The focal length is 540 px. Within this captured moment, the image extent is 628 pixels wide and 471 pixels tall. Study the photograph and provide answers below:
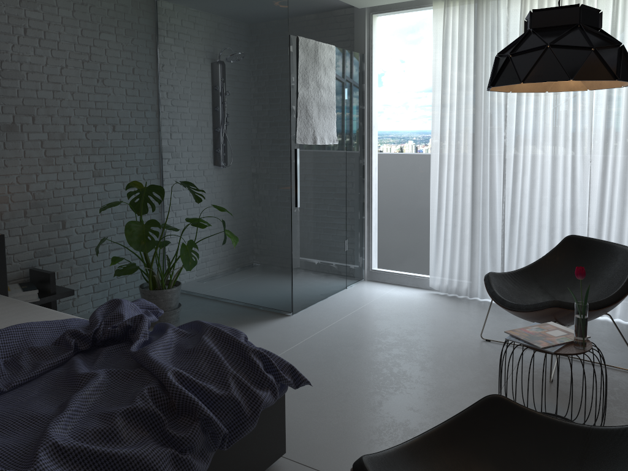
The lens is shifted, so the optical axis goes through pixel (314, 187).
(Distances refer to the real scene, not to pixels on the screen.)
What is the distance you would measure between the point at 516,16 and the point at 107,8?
3.18m

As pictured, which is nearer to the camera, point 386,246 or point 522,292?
point 522,292

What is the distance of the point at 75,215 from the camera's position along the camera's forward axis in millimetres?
4107

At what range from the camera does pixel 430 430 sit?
71.5 inches

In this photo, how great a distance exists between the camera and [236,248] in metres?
4.39

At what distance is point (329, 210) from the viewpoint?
4.53 m

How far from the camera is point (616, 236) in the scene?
3.92m

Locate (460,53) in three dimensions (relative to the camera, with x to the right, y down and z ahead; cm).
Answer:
(119, -108, 437)

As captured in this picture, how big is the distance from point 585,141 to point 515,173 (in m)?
0.54

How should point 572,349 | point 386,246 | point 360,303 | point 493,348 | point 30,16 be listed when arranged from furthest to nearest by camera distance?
point 386,246, point 360,303, point 30,16, point 493,348, point 572,349

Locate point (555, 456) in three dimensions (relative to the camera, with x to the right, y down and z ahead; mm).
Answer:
(749, 834, 1678)

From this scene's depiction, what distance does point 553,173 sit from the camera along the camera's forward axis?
4061mm

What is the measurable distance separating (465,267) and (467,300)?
27 centimetres

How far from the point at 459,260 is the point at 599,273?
1300mm

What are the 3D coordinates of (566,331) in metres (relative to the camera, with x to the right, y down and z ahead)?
(1.18, 0.67, 2.52)

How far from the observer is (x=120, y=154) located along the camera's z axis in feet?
14.5

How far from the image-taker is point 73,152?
160 inches

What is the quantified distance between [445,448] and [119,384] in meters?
1.09

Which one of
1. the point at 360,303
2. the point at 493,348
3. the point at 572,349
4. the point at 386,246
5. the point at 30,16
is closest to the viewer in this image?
the point at 572,349

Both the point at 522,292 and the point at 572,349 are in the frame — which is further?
the point at 522,292

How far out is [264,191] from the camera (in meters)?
4.19

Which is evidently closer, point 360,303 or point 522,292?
point 522,292

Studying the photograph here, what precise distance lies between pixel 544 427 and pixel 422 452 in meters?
0.41
